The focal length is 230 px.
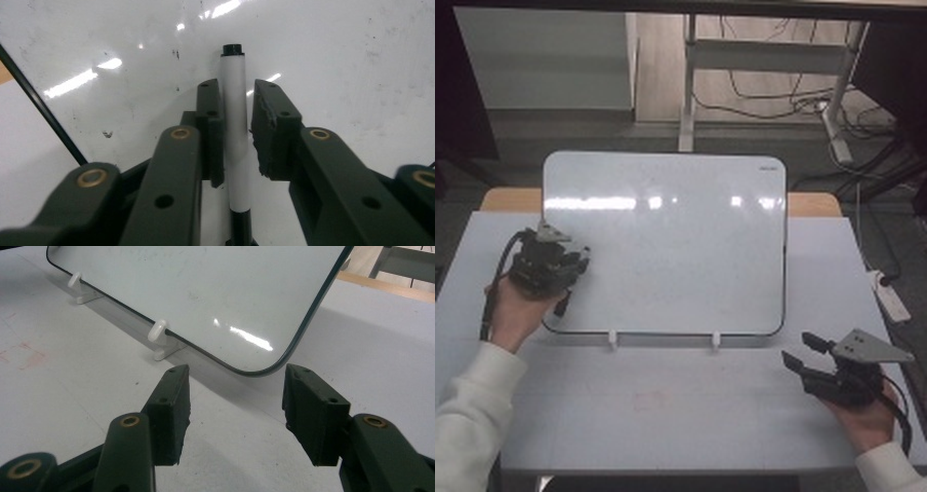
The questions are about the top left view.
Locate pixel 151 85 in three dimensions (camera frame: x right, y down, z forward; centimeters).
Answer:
(-2.7, -1.5, 9.6)

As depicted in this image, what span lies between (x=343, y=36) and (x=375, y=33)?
0.075 feet

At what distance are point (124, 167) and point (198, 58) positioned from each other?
0.055 meters

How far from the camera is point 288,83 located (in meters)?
0.116

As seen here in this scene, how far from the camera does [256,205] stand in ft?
0.398

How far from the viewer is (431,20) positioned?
142mm

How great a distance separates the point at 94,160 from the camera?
93 mm

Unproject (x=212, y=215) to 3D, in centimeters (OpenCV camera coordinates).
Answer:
(-0.2, 4.3, 10.9)

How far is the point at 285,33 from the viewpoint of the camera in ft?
0.366

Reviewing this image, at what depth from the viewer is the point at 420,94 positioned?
149mm

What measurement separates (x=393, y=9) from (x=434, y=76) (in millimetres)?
57

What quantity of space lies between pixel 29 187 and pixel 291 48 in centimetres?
23.4

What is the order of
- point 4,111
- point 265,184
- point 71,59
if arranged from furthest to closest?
point 4,111, point 265,184, point 71,59

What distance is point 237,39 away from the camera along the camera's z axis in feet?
0.343

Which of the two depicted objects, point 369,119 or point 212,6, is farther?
point 369,119

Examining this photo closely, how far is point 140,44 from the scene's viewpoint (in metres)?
0.092

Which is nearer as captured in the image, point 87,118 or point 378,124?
point 87,118

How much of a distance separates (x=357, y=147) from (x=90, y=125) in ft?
0.467

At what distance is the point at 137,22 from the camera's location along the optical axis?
3.57 inches

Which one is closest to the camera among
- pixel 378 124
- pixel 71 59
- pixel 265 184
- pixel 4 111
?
pixel 71 59

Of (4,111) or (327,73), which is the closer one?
(327,73)

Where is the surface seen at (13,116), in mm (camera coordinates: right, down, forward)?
(-202, -6, 232)

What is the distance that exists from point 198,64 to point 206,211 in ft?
0.216
